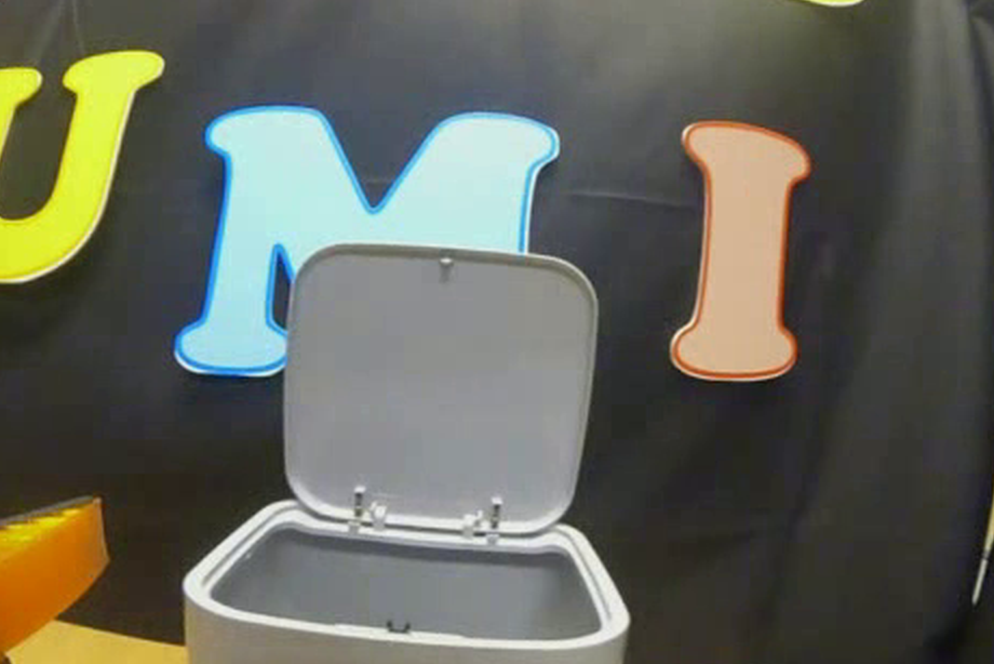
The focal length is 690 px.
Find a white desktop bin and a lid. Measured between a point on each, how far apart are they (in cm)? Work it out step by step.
White desktop bin: pixel (411, 595), depth ≈ 43.5 cm
Lid: pixel (439, 362), depth ≈ 41.8 cm
Gap in the image plane ≈ 17.3 cm
Depth gap = 43.5 − 41.8 = 1.7 cm
Distance = √(gap in the image plane² + depth gap²) = √(17.3² + 1.7²) = 17.4 cm
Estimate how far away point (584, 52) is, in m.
0.616
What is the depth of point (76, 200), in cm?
58.6
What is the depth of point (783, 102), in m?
0.630
